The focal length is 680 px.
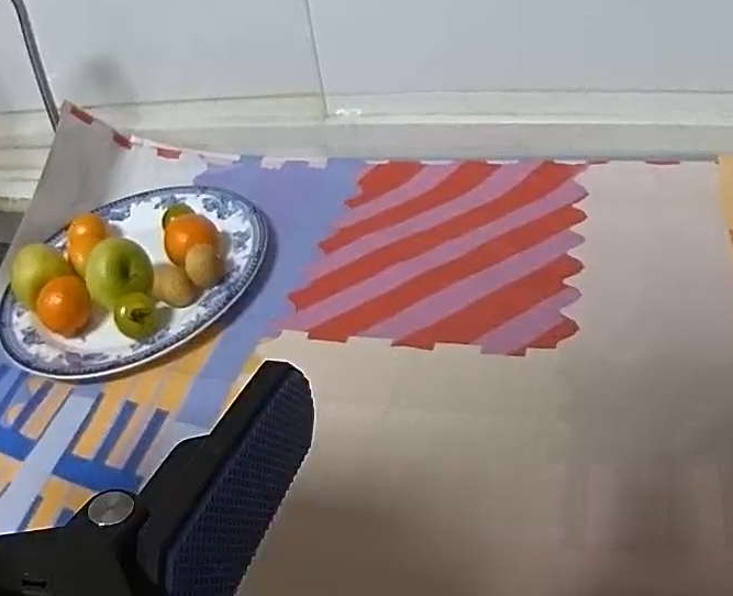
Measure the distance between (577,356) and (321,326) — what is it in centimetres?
15.3

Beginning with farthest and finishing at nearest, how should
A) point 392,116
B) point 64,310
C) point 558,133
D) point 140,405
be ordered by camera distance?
point 392,116 > point 558,133 > point 64,310 > point 140,405

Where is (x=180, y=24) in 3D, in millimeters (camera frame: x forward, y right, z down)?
(541, -172, -223)

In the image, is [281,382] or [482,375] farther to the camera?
[482,375]

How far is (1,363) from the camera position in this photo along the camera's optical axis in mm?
434

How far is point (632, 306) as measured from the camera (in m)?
0.367

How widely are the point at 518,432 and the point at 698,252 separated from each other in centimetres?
17.8

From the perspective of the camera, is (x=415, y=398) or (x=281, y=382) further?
(x=415, y=398)

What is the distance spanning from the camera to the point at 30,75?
0.645 m

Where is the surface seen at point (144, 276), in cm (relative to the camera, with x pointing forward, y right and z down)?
(44.4, -15.2, -0.9)

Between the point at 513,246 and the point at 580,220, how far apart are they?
0.052 m

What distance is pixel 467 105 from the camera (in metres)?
0.500

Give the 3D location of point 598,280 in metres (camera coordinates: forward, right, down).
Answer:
(0.390, 0.138, -0.009)

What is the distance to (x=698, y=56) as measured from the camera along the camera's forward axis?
0.413 meters

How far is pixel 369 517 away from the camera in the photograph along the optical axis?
0.990 feet

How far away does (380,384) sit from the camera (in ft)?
1.197

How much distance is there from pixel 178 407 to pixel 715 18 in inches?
16.92

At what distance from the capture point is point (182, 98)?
591mm

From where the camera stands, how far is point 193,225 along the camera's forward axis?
46.2cm

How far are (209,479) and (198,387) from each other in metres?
0.312

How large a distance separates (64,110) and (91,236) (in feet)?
0.416

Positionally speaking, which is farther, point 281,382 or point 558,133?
point 558,133

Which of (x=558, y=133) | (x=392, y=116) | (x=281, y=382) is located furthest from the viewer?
(x=392, y=116)
